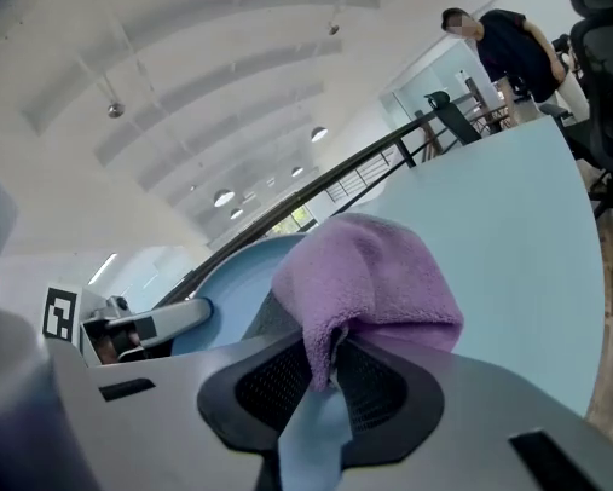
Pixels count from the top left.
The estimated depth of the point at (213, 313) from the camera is 17.9 centimetres.
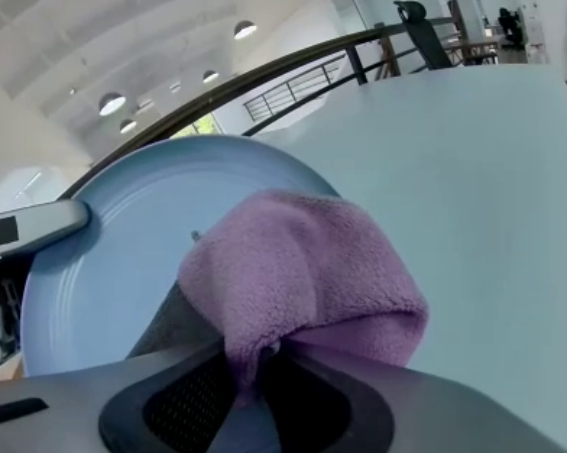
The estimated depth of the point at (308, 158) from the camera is 25.2 centimetres.
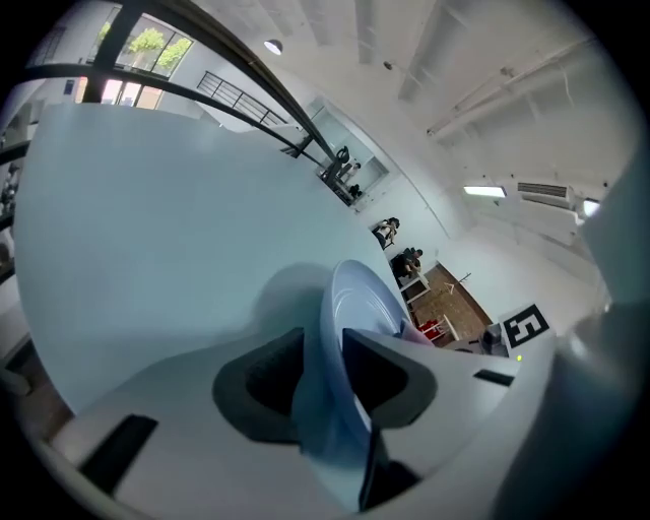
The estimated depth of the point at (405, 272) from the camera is 357.5 centimetres.
